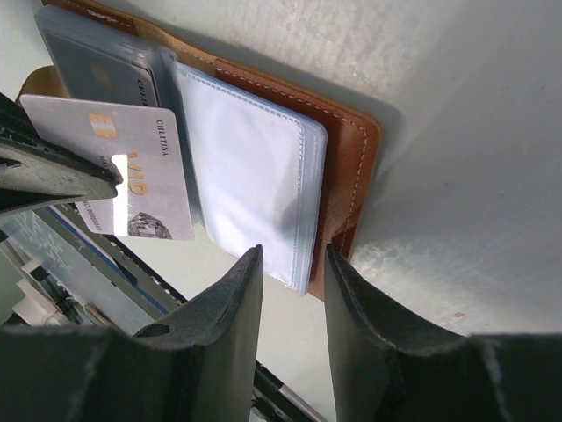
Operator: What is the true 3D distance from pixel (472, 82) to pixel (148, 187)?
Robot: Around 5.3 inches.
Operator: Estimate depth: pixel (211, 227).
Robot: Around 7.1 inches.
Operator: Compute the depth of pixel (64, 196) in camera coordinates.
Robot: Around 6.5 inches.
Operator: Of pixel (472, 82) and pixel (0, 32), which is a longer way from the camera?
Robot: Pixel (0, 32).
